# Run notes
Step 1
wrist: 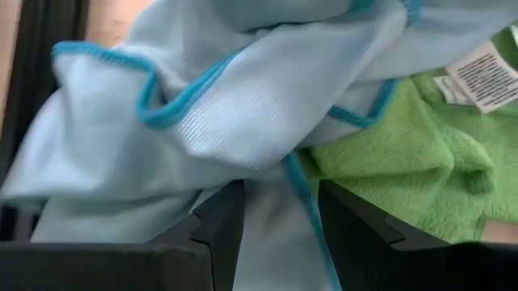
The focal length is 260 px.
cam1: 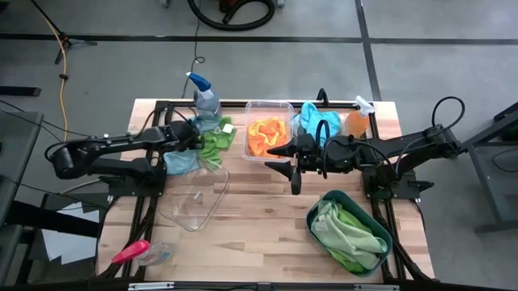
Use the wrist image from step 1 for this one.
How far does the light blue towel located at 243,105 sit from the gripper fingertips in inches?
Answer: Estimated at 1.6 inches.
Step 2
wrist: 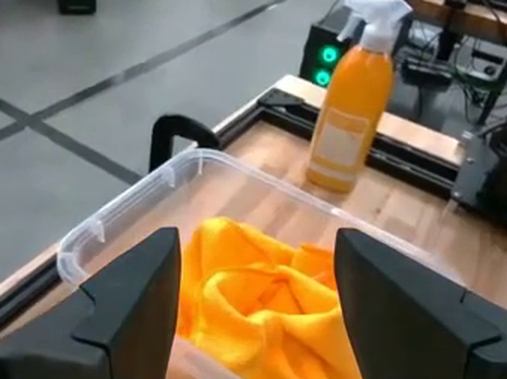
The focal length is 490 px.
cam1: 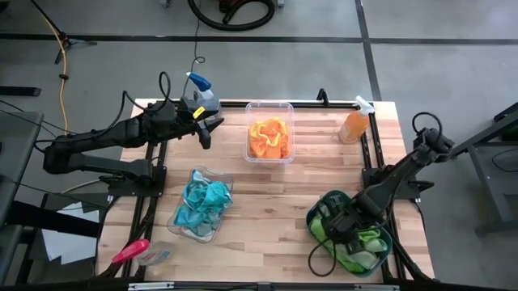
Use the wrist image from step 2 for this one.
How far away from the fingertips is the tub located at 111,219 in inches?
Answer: It measures 10.9 inches.
